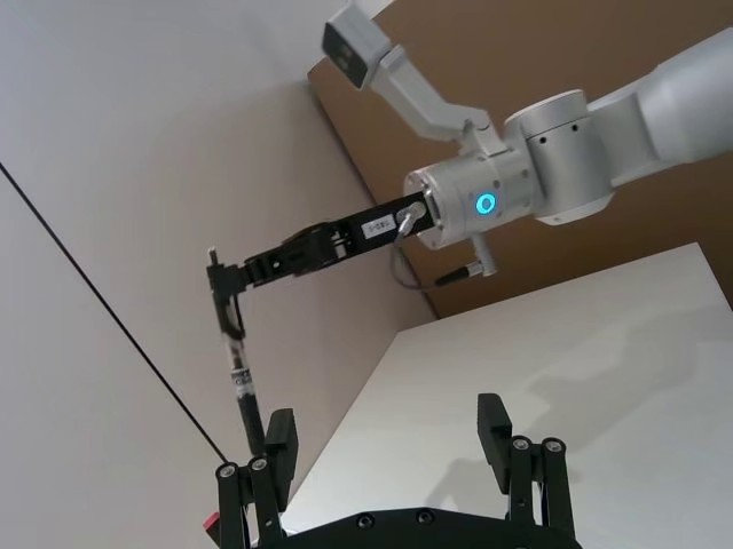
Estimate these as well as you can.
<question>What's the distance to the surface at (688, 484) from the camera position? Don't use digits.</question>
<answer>thirty-four centimetres</answer>
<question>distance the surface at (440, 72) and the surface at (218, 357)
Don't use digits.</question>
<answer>fifty-five centimetres</answer>
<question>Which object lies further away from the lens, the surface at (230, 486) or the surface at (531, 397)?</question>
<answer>the surface at (531, 397)</answer>
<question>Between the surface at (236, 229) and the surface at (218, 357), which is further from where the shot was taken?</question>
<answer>the surface at (236, 229)</answer>
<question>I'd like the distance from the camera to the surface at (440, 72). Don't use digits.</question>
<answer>seventy-three centimetres</answer>
